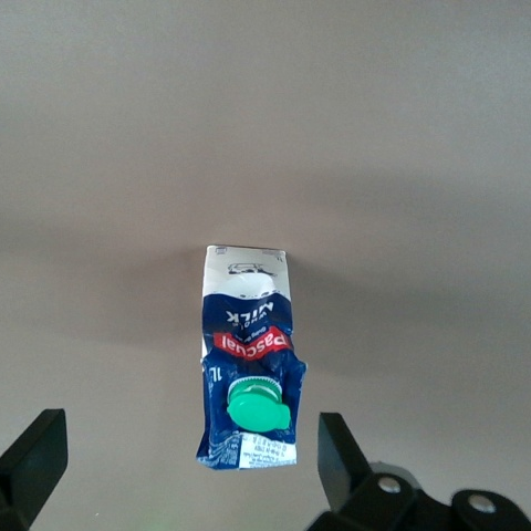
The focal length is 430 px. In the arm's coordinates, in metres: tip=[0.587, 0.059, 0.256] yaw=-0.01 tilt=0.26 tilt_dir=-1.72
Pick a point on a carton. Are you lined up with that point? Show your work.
Carton: pixel (248, 361)
Where the gripper would land: (220, 230)
Offset right in the image ≈ 0.022 m
Offset up in the image ≈ -0.030 m
Image right, in the arm's axes = (cos(yaw), sin(yaw)) = (cos(-0.01), sin(-0.01)) = (1.000, -0.010)
Image up, in the arm's axes = (-sin(yaw), cos(yaw)) = (0.010, 1.000)
Move = offset right * image right + offset up * image up = 0.022 * (1.000, -0.010) + (-0.030) * (0.010, 1.000) = (0.022, -0.030) m
Goal = tip + move = (0.587, 0.059) + (0.022, -0.030) = (0.609, 0.029) m
Length of the move = sqrt(0.022^2 + (-0.030)^2) = 0.037 m
Lined up (within 0.02 m)? 0.037 >= 0.02, so no
